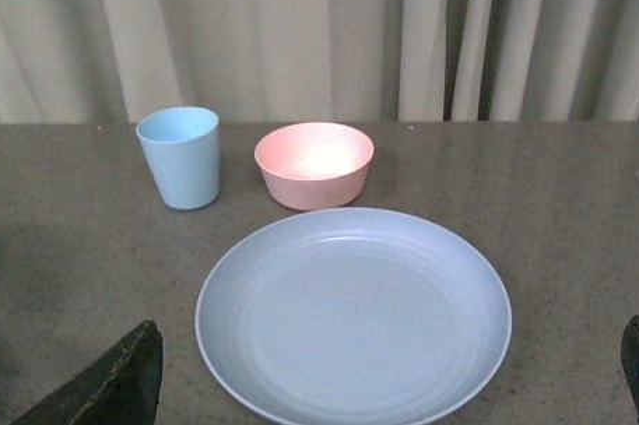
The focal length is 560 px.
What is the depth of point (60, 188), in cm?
58.4
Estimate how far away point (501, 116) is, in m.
0.717
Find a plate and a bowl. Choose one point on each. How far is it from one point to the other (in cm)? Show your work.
Plate: pixel (351, 322), depth ≈ 40.6 cm
Bowl: pixel (313, 161), depth ≈ 60.6 cm
Offset across the image ≈ 14.0 cm
Depth offset = 60.6 - 40.6 = 20.0 cm
Straight-line distance = sqrt(offset across the image^2 + depth offset^2) = sqrt(14.0^2 + 20.0^2) = 24.4 cm
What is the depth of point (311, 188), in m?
0.513
